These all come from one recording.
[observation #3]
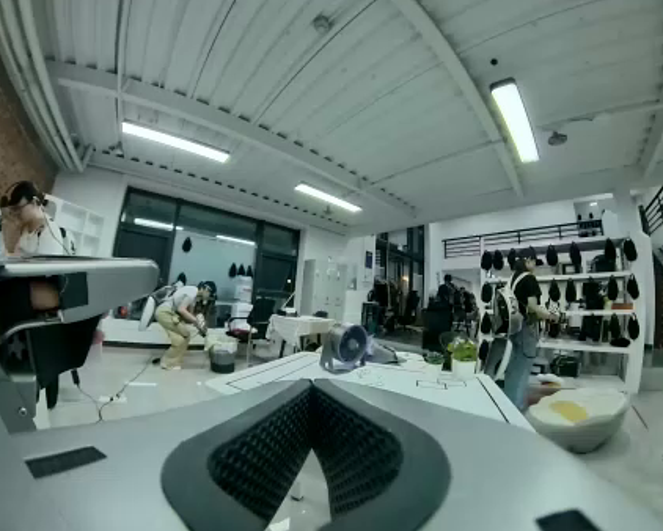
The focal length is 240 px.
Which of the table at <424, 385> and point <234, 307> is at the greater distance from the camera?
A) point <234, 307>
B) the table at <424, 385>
A
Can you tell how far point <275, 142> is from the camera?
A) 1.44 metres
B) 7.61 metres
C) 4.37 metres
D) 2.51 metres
D
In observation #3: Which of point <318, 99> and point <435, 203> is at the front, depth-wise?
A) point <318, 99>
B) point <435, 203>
A
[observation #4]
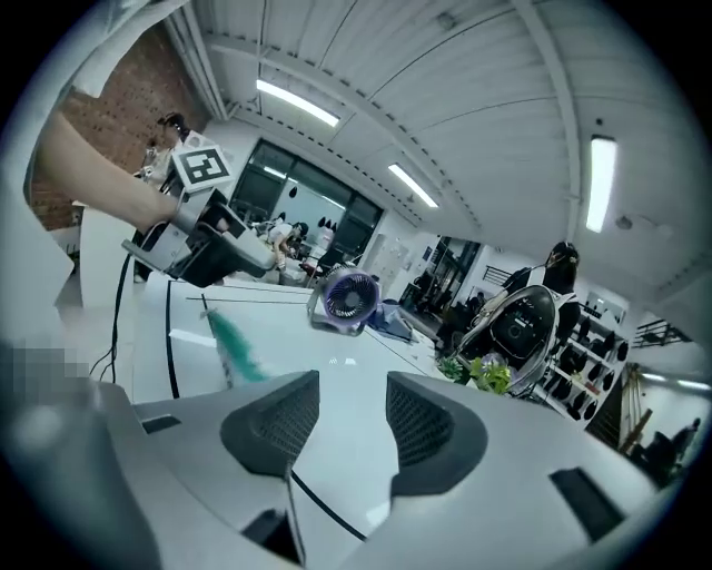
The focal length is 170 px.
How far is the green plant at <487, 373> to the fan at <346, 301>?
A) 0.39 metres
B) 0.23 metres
A
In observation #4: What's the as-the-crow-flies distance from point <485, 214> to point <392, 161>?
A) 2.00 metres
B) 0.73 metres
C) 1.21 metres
A
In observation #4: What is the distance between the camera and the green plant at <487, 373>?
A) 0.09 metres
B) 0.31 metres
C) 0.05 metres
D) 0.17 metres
B
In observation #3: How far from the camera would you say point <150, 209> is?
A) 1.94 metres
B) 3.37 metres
B
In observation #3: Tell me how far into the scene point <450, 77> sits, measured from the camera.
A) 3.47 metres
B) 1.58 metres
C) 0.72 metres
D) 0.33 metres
B
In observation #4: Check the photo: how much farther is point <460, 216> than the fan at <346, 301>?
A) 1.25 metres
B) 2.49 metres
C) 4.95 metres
B
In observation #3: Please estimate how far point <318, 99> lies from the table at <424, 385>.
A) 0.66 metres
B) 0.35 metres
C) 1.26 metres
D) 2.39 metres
D
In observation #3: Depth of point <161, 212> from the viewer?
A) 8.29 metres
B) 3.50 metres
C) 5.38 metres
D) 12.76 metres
B
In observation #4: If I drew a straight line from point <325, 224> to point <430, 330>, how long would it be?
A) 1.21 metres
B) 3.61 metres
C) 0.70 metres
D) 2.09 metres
B
